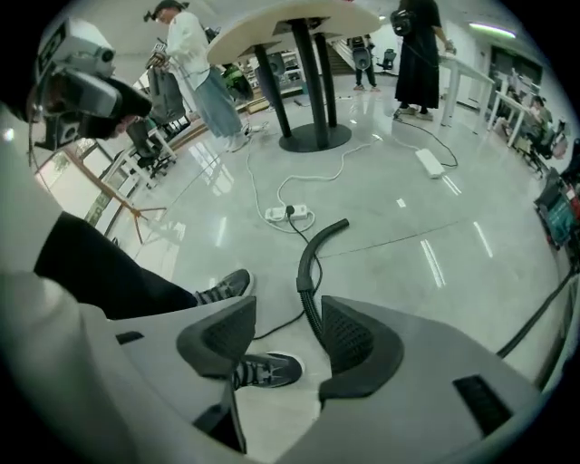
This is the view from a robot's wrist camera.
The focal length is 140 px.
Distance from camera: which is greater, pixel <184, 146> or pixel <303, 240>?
pixel <184, 146>

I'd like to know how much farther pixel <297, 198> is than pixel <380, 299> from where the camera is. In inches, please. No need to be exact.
11

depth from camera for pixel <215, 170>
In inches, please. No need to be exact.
42

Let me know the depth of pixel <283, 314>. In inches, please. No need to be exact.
16

